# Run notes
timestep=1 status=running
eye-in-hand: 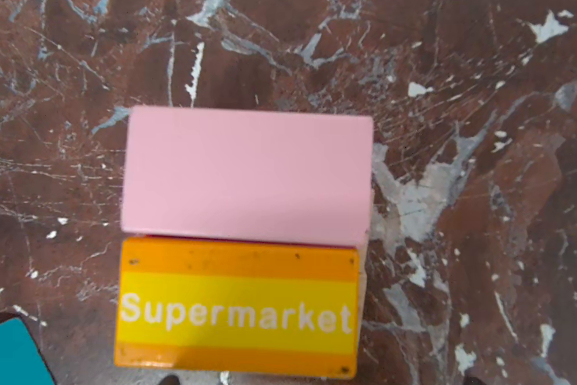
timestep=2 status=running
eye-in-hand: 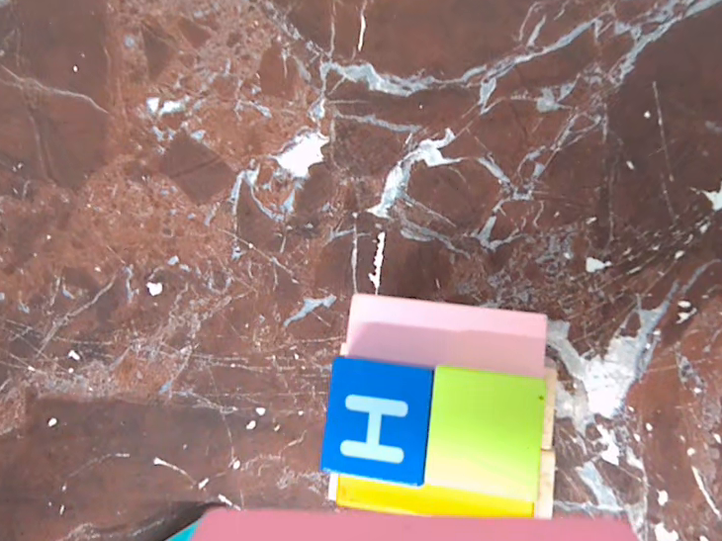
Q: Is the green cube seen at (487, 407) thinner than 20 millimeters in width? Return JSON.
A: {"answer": false}
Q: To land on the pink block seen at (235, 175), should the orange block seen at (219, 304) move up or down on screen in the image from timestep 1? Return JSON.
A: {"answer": "up"}
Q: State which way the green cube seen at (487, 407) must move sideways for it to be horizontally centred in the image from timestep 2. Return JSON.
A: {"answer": "left"}
